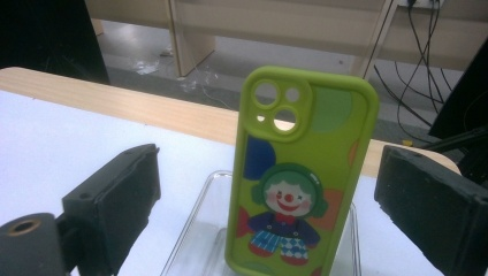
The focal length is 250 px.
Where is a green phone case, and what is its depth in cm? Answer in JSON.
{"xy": [299, 173], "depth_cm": 15.6}
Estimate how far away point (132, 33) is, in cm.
243.8
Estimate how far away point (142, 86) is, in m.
1.704
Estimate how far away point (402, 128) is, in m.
1.458
